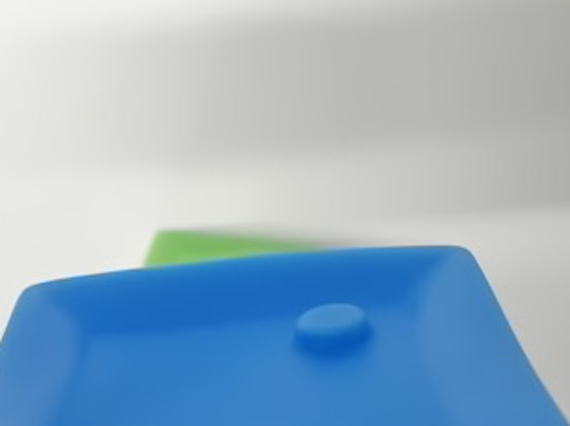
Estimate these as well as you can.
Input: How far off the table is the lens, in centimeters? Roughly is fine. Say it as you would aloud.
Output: twenty-eight centimetres
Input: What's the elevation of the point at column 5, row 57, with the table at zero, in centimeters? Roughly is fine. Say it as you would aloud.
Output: zero centimetres
